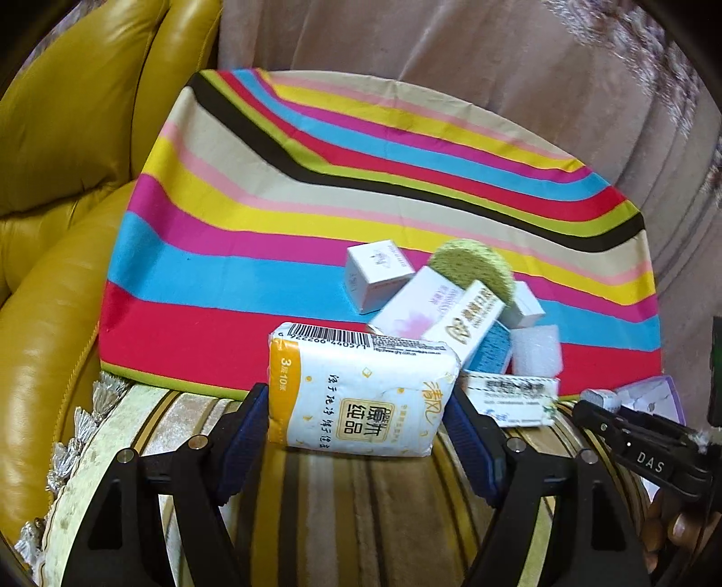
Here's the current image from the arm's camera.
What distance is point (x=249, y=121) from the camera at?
11.8 inches
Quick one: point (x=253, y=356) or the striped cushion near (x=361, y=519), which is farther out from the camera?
Point (x=253, y=356)
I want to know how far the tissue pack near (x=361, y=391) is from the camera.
3.9 inches
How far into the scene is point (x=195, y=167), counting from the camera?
9.6 inches
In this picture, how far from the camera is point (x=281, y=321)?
8.3 inches
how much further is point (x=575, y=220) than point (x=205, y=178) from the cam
7.8 inches
